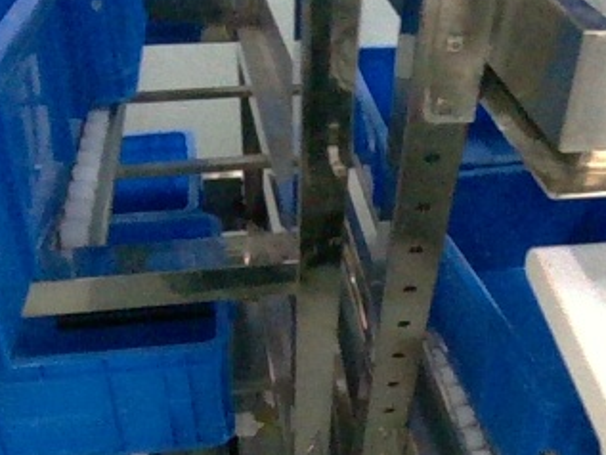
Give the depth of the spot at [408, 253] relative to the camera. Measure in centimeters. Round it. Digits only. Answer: 71
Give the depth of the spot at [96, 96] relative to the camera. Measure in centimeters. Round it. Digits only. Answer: 89
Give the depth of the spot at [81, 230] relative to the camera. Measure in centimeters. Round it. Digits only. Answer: 69
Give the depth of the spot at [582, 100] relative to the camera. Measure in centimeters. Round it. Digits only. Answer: 44
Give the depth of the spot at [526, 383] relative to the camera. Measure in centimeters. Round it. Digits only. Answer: 64
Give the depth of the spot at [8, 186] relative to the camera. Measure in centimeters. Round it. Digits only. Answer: 53
